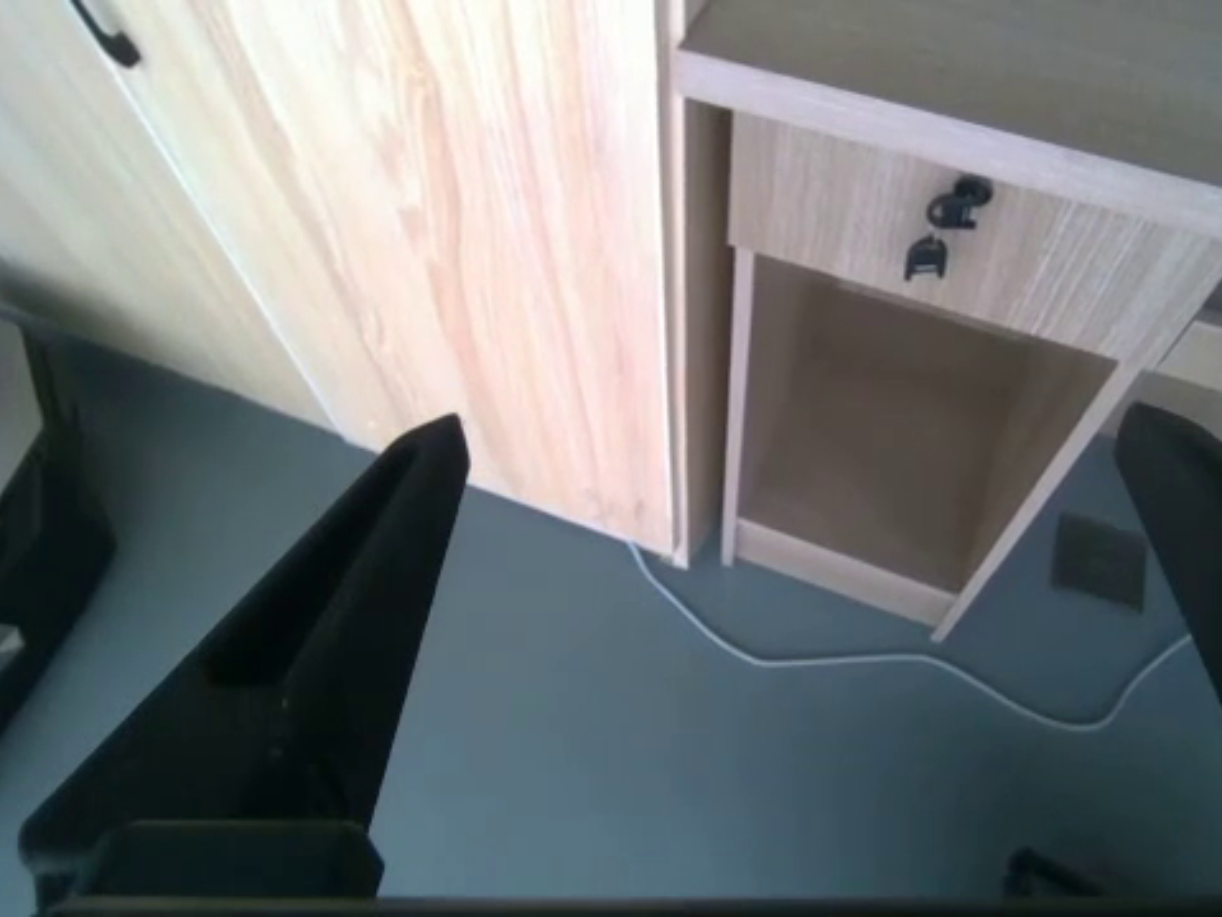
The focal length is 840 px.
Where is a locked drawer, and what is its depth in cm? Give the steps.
Pixel: (1062, 271)
Edges: (733, 180), (1197, 307)
Size in pixels = sqrt((1197 - 733)**2 + (307 - 180)**2) = 481 px
True size ~ 28.2 cm
Depth = focal length * true size / size in pixels = 840 * 28.2 / 481 = 49.2 cm
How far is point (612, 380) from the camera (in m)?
0.708
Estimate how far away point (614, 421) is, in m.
0.761
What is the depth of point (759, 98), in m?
0.445
